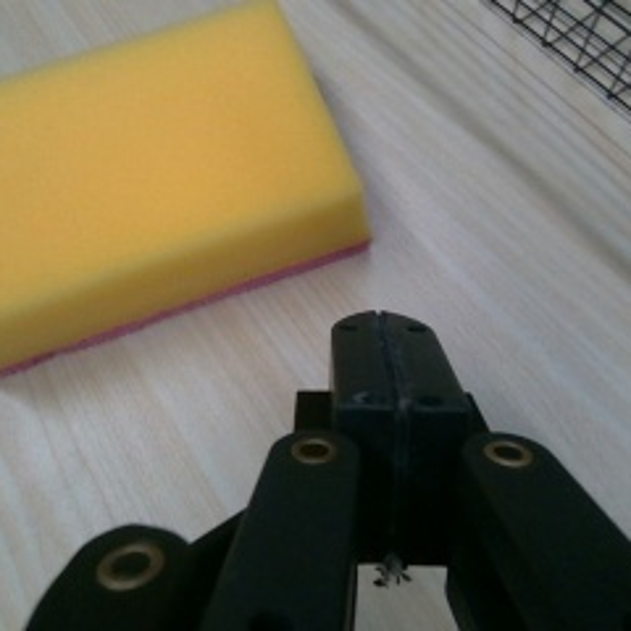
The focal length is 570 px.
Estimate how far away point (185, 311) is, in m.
0.15
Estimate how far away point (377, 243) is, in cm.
15.7
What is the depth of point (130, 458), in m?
0.14
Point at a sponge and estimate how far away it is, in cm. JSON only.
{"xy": [130, 180], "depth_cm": 13.5}
